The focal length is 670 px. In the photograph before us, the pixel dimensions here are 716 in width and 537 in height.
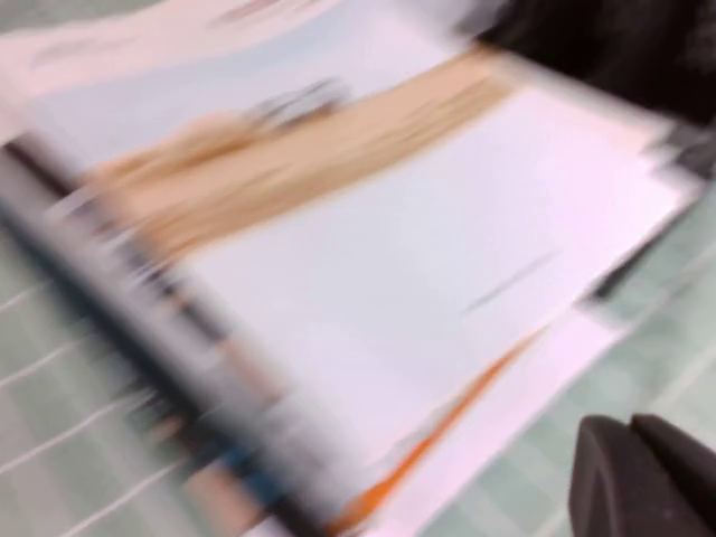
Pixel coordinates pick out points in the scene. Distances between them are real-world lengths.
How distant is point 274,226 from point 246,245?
0.051ft

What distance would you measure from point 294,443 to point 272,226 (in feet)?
0.276

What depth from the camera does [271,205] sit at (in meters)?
0.261

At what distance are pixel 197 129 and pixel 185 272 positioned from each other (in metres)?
0.084

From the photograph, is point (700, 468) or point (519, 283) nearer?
point (700, 468)

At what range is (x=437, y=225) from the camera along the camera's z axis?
0.274 metres

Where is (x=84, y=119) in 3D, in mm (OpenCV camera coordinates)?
(-114, -68, 294)

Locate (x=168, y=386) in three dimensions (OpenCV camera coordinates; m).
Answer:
(-0.072, 0.044, 0.271)

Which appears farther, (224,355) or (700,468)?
(224,355)

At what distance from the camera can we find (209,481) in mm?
254

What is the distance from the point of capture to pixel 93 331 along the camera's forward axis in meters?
0.304

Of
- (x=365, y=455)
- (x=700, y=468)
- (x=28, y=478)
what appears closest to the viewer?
(x=700, y=468)

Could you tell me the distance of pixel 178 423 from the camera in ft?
0.881

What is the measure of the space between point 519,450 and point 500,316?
0.215 feet

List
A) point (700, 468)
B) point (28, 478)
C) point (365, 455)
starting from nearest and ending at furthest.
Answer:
point (700, 468) → point (365, 455) → point (28, 478)

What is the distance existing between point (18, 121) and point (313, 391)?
0.185m

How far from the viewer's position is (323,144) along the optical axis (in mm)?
297

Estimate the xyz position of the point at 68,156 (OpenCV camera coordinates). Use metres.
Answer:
(-0.114, -0.049, 0.278)

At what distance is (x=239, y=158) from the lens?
27.8cm

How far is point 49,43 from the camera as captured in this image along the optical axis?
33.8 centimetres

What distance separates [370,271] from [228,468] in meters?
0.091

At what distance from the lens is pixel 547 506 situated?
270 mm

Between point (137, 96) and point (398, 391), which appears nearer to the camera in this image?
point (398, 391)
